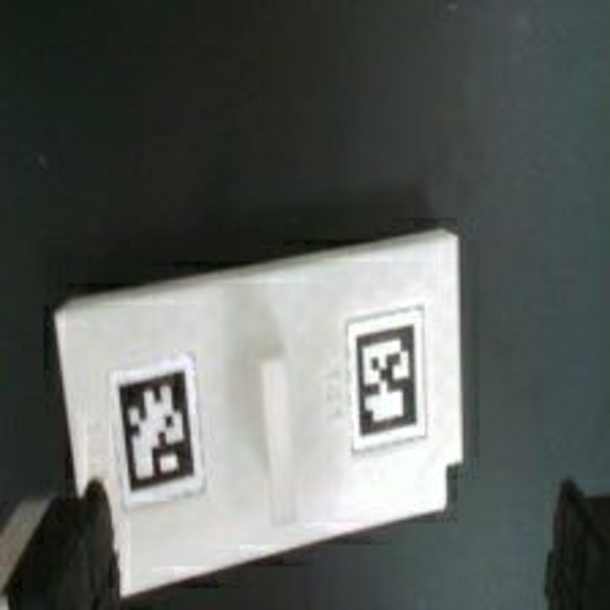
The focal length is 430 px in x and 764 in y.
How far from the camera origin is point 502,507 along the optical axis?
0.168 m

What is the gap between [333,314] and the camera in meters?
0.138

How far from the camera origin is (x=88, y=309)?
0.428 feet

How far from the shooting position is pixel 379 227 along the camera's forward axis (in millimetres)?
151

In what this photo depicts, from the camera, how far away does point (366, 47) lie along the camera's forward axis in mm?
144

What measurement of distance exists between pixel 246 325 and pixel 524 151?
0.342ft

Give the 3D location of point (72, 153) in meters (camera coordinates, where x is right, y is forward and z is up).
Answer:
(-0.075, 0.137, 0.026)

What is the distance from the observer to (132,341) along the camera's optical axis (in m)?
0.132

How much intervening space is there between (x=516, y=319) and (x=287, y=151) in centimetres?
9.2

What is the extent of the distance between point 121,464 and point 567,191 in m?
0.163

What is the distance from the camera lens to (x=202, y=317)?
134 millimetres

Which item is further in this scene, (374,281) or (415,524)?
(415,524)

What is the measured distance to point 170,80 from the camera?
13.8 centimetres

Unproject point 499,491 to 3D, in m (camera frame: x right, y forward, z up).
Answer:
(0.074, 0.167, -0.042)

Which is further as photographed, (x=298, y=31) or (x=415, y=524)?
(x=415, y=524)

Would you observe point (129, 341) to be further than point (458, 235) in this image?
No

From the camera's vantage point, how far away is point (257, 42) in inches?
5.50

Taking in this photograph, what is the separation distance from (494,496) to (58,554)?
0.150 m

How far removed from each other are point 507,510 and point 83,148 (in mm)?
169

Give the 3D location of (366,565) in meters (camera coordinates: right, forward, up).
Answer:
(0.022, 0.163, -0.057)

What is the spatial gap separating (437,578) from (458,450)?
3.7 centimetres
